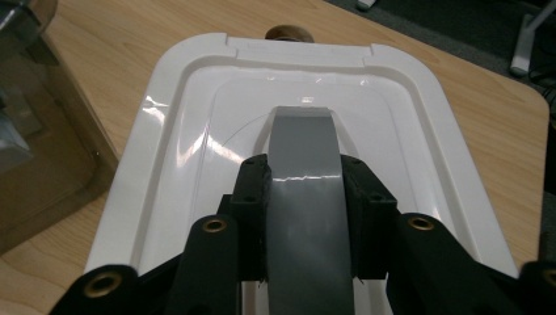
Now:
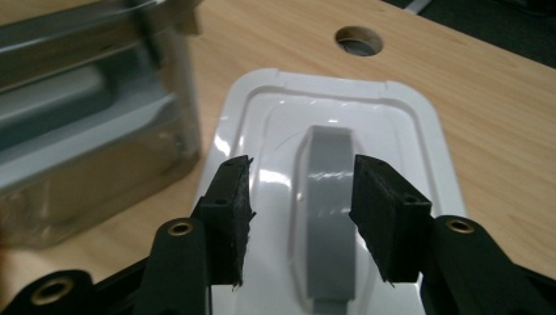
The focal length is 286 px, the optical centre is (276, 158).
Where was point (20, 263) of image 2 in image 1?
out of view
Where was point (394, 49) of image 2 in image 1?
hidden
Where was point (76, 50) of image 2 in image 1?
out of view
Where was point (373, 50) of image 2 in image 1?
hidden
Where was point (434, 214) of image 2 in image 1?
hidden
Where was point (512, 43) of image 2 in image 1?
[464, 28]
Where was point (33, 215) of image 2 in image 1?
out of view
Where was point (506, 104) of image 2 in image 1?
hidden
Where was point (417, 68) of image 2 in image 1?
hidden
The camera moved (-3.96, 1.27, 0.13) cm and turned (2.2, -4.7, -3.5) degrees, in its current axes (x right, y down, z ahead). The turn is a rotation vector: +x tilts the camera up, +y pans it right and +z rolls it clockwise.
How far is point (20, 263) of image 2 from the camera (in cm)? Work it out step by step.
Match in image 1: out of view, so can't triangulate
Depth ≈ 16.3 cm
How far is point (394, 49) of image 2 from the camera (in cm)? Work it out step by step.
Match in image 1: hidden, so can't triangulate
Depth ≈ 28.4 cm
